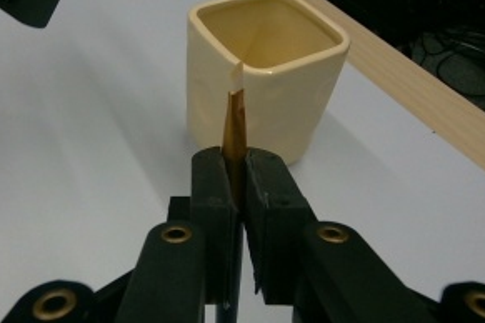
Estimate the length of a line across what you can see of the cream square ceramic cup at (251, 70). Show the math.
Physical size ≈ 9.4 cm
Endpoints: (187, 59), (334, 85)
Size in the image = √((334 − 187)² + (85 − 59)²) = 149 px
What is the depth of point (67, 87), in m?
0.342
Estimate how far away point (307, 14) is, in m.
0.241
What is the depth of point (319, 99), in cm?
23.2
